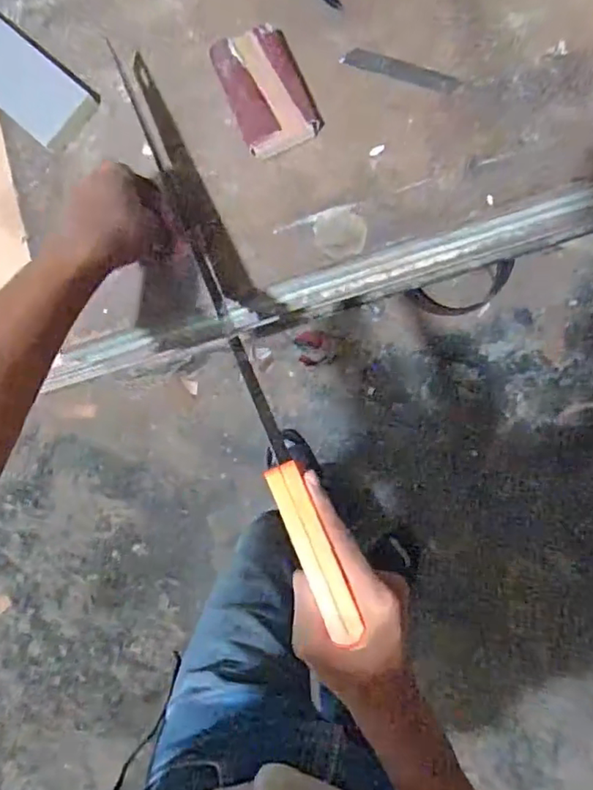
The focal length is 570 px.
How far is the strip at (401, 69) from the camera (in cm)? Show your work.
Edge pixels: (345, 54), (458, 87)
Physical size ≈ 10.3 cm
Size in pixels = sqrt((458 - 345)^2 + (87 - 54)^2) = 118 px
Distance from the camera = focal length * physical size / size in pixels = 570 * 10.3 / 118 = 49.8 cm
